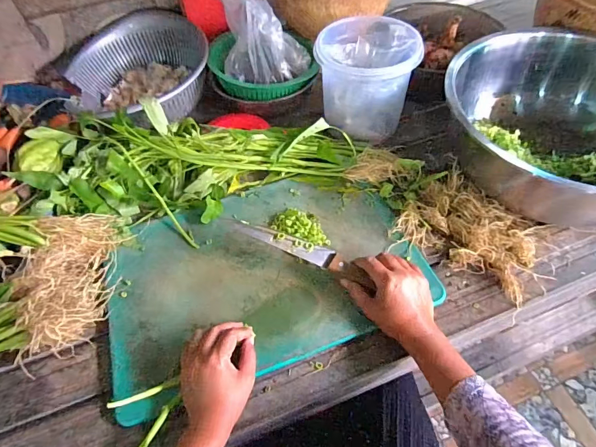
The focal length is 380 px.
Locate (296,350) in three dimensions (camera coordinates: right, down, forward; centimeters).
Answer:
(-0.2, 16.4, 49.3)

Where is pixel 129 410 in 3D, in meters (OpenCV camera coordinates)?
(-0.199, 0.220, 0.451)

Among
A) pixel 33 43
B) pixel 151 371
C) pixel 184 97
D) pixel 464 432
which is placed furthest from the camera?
pixel 33 43

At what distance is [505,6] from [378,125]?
758 mm

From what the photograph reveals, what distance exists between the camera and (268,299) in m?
0.533

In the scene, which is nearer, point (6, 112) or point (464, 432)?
point (464, 432)

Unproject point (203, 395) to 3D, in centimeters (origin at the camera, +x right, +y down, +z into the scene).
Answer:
(-10.3, 18.8, 41.6)

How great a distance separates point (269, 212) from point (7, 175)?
432 mm

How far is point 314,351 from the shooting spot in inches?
19.41

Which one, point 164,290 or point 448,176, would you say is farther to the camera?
point 448,176

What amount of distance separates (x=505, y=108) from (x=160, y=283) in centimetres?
66.9

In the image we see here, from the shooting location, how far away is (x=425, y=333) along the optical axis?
45.7cm

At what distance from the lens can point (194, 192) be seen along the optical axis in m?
0.637

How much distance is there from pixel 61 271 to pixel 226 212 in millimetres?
246

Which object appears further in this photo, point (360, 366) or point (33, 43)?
point (33, 43)

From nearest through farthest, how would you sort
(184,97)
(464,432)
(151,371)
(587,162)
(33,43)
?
(464,432), (151,371), (587,162), (184,97), (33,43)

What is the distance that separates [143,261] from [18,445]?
10.08 inches

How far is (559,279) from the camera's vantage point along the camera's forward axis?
547 mm

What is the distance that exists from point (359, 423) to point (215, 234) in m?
0.355

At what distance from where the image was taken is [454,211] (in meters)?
0.592

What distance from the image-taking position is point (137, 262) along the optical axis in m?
0.571

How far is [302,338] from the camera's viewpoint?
50.2cm

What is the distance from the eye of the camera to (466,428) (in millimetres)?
384
